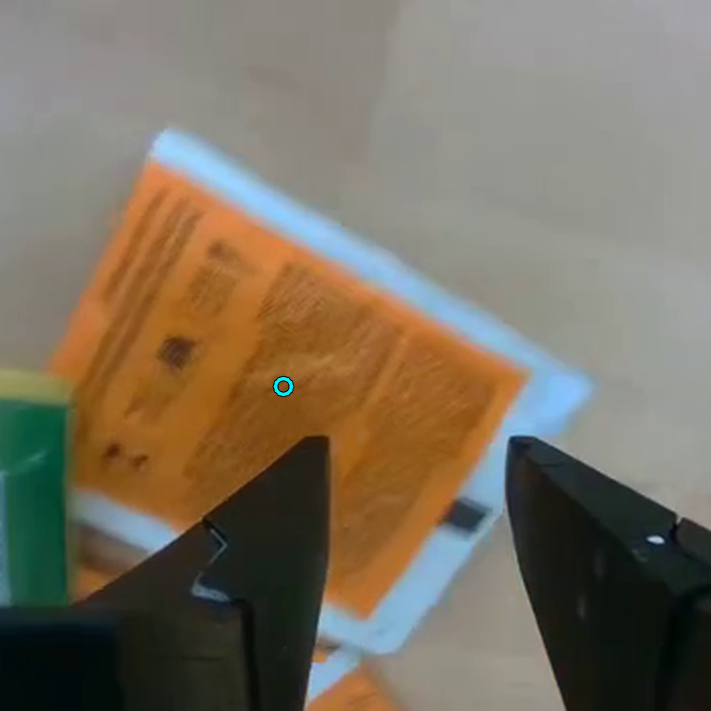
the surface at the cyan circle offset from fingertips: Left 2.5 cm; up 1.2 cm; forward 0.8 cm.
